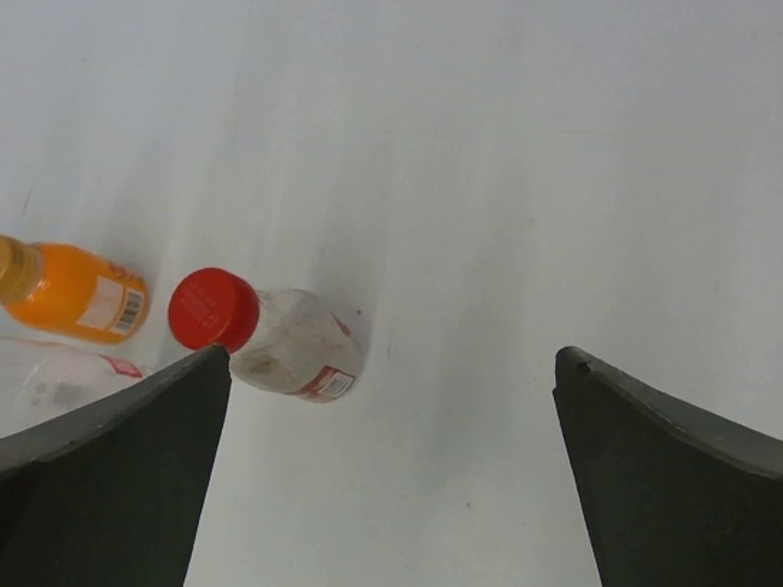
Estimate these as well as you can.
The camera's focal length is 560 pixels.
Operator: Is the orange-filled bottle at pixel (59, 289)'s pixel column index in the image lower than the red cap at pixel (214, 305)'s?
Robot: yes
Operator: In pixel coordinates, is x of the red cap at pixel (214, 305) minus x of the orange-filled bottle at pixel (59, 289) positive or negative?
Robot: positive
